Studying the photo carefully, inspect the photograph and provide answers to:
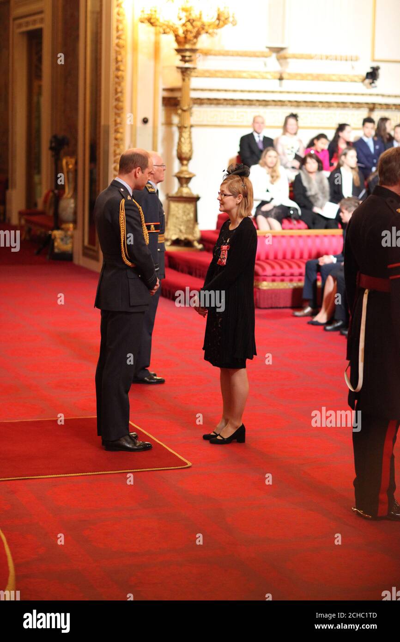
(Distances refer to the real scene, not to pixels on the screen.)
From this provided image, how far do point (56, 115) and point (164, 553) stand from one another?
51.0ft

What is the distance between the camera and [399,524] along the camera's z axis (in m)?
4.35

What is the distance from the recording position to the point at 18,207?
2017 centimetres

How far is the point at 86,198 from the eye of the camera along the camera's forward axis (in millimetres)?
13984

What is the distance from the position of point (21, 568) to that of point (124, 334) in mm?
1790

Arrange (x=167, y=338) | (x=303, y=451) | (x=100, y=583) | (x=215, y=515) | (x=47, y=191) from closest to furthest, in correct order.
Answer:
(x=100, y=583), (x=215, y=515), (x=303, y=451), (x=167, y=338), (x=47, y=191)

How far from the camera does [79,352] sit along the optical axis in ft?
26.9

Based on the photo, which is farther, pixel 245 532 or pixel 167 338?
pixel 167 338

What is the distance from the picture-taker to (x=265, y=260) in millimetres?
11039

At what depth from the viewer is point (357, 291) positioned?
443cm

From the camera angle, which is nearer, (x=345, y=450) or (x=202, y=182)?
(x=345, y=450)

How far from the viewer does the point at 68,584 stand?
3619 millimetres

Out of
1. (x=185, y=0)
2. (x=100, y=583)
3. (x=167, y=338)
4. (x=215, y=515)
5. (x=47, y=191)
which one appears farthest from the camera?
(x=47, y=191)

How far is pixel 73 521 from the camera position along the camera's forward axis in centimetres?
430

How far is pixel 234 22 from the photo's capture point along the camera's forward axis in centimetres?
1266

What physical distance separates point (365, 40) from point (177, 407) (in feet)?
33.3

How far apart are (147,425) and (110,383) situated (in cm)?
75

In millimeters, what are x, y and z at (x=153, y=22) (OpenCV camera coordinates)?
(-608, -3908, 12438)

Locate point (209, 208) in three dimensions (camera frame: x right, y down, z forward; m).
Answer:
(0.14, -1.69, 14.23)

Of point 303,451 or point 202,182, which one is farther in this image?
point 202,182

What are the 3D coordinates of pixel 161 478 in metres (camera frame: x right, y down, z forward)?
(-0.20, 0.82, 4.93)

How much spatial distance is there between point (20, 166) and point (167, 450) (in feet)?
51.6

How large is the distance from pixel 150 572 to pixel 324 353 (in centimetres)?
481
